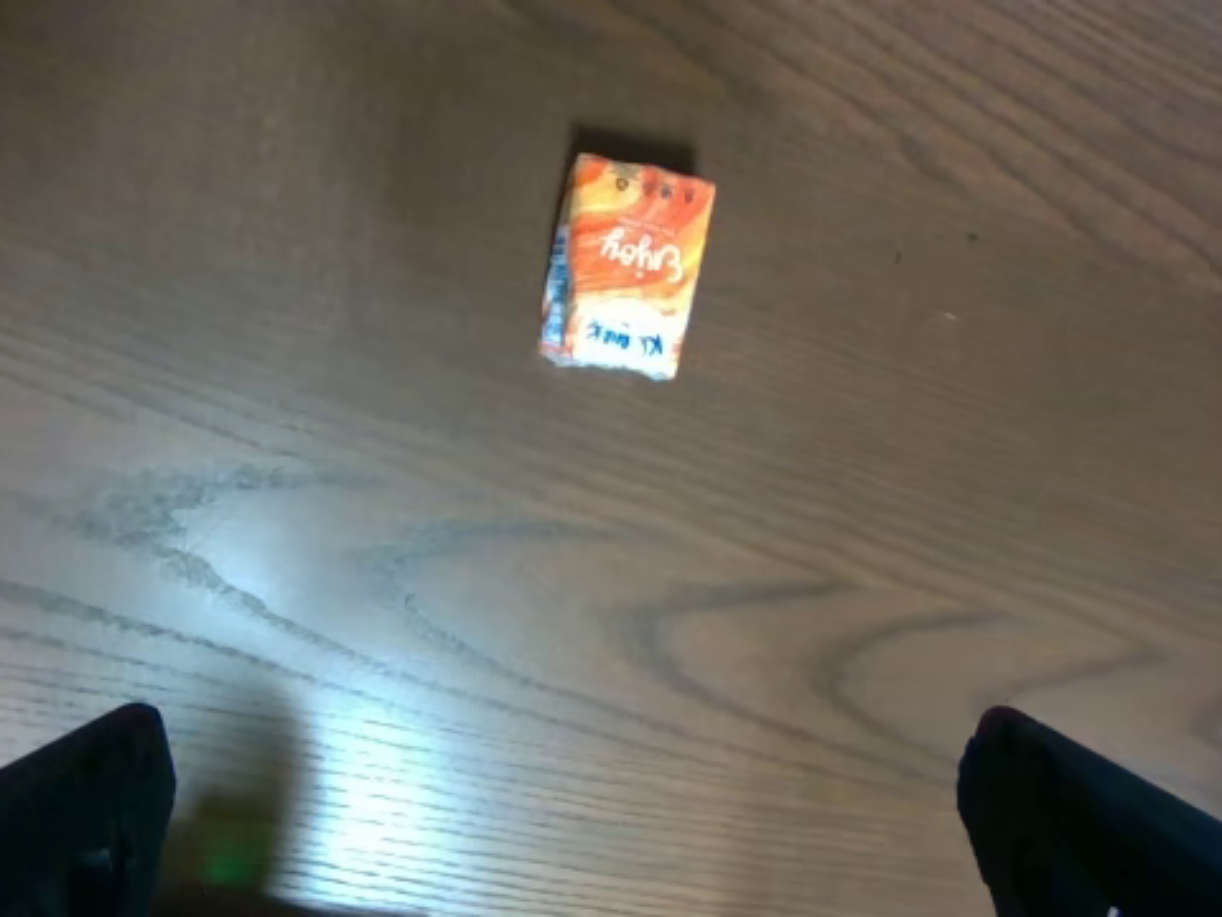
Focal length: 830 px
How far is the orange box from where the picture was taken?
297 mm
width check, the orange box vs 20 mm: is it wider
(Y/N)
Y
